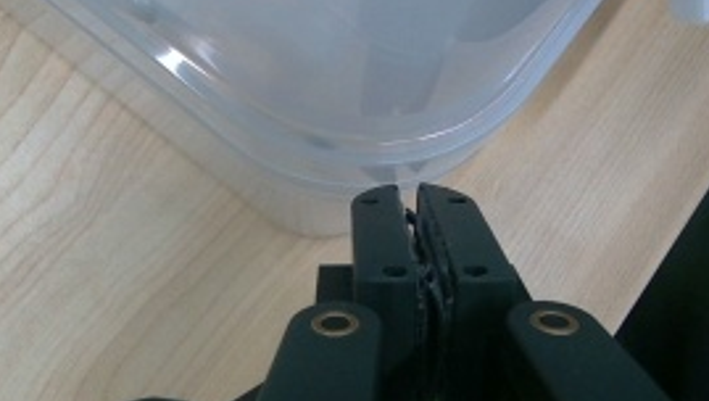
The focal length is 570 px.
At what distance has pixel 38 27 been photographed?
0.680 feet

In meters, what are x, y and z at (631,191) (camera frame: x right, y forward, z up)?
(0.109, 0.223, 0.003)

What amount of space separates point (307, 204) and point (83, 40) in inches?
3.79

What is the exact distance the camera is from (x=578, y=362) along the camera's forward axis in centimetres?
6.7

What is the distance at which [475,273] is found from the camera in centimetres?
8.8

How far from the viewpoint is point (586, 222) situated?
0.718ft

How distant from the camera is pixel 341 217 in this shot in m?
0.21

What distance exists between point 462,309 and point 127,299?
0.479 feet

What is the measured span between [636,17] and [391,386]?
0.712ft

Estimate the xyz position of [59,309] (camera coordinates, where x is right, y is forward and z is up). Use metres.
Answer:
(-0.099, 0.192, -0.037)

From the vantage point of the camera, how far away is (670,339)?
0.25 m

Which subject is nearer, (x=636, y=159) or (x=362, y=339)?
(x=362, y=339)

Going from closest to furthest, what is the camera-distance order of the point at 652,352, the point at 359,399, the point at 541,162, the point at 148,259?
the point at 359,399 < the point at 148,259 < the point at 541,162 < the point at 652,352

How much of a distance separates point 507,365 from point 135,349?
0.15m

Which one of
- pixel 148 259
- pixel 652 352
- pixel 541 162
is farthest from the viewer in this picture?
pixel 652 352

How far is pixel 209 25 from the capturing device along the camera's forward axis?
0.22 metres

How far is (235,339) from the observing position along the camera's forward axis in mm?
196

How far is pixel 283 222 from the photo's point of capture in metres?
0.20

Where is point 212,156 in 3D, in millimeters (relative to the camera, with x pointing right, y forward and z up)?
(-51, 207, 15)

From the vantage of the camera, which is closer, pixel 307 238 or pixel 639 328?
pixel 307 238

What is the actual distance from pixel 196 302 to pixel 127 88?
0.08 m

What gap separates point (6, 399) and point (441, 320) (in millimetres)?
167
